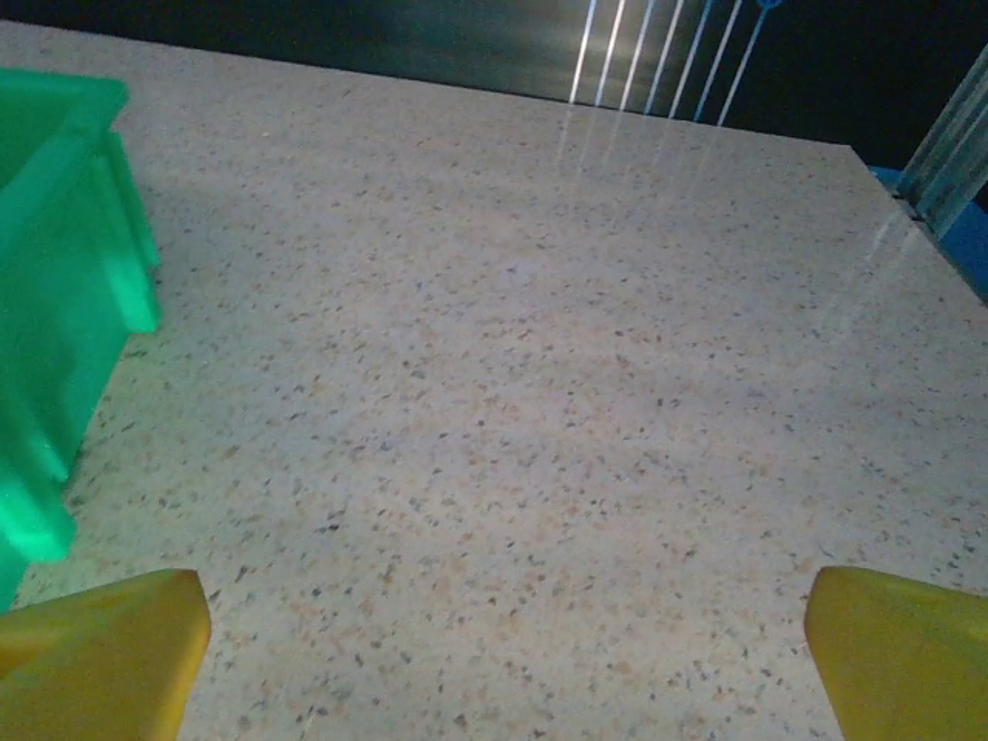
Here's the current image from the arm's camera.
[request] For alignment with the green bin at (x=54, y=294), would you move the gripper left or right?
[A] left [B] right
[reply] A
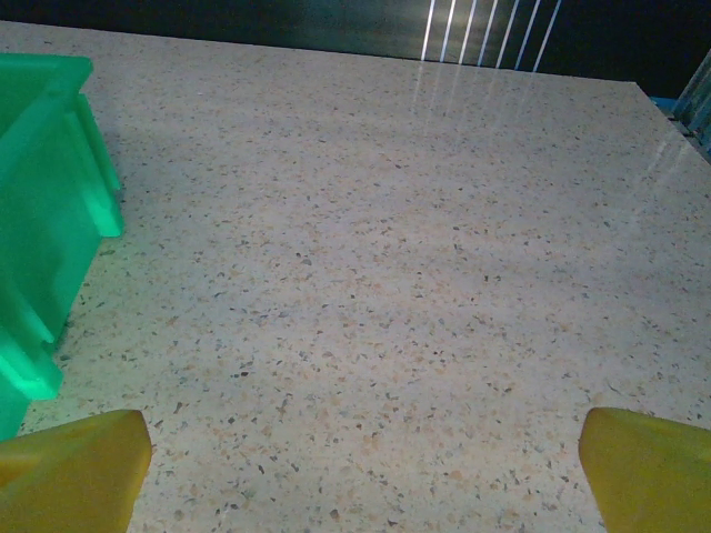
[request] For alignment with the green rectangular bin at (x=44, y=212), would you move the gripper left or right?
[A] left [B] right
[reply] A
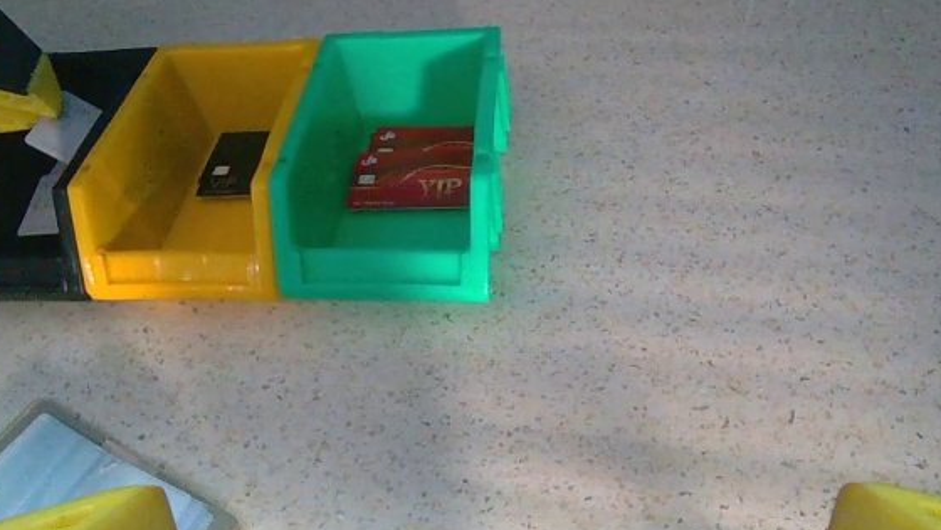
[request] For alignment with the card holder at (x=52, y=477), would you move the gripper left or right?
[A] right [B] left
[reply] B
